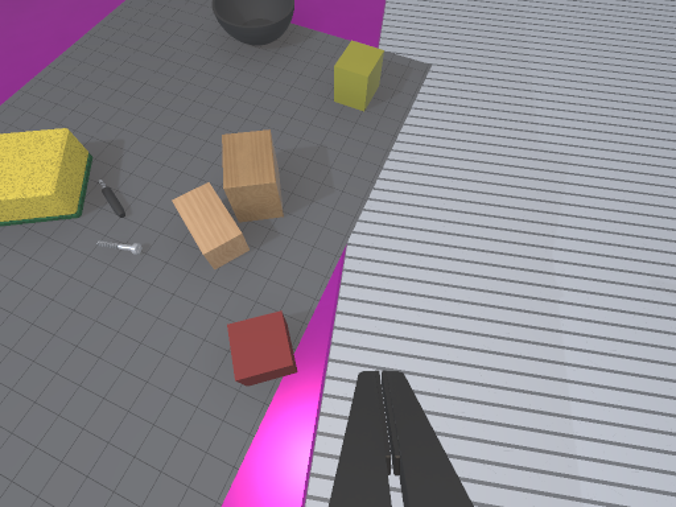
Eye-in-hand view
What is the lateral distance, with direction, from the gripper tips to the sponge near (x=42, y=176)? [meters] Roughly is fine. -> left 0.26 m
Lateral offset, tool tip to the block near (x=262, y=349)? [meters] Roughly is fine. -> left 0.07 m
Along the gripper's pointing direction, would the block near (x=251, y=176) lie beyond a 0.38 m advance? (yes/no) -> no
If we only count the gripper's forward direction, how far is the block near (x=358, y=75) from the fingertips? [meters] Roughly is fine. -> 0.29 m
